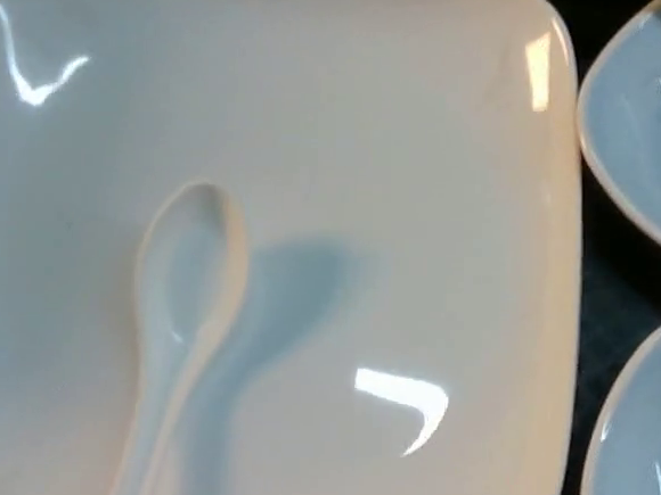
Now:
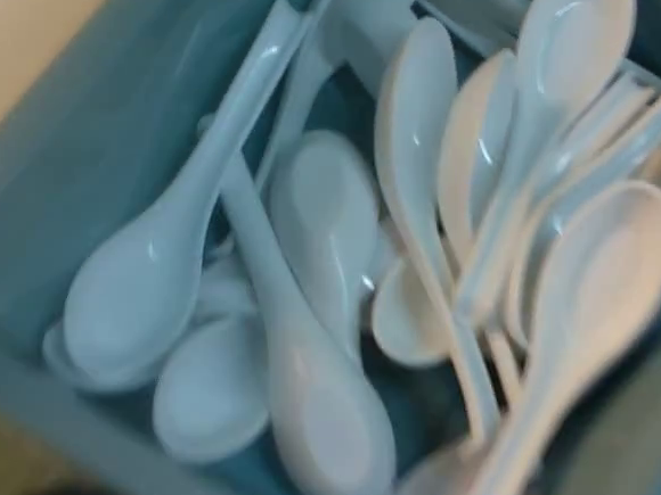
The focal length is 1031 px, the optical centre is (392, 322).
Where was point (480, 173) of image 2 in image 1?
out of view
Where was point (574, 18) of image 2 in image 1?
out of view
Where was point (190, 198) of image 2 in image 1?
out of view
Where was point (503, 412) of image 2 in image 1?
out of view
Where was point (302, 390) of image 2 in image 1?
out of view
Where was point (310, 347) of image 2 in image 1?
out of view
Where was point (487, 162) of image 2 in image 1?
out of view
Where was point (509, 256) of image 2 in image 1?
out of view
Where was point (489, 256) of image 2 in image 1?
out of view
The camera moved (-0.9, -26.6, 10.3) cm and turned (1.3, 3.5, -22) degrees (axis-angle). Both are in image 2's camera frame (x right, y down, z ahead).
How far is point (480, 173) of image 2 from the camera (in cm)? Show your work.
Same point in image 1: out of view, so can't triangulate
Estimated depth ≈ 32.3 cm
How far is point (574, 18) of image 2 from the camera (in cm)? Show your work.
Same point in image 1: out of view, so can't triangulate
Estimated depth ≈ 34.3 cm
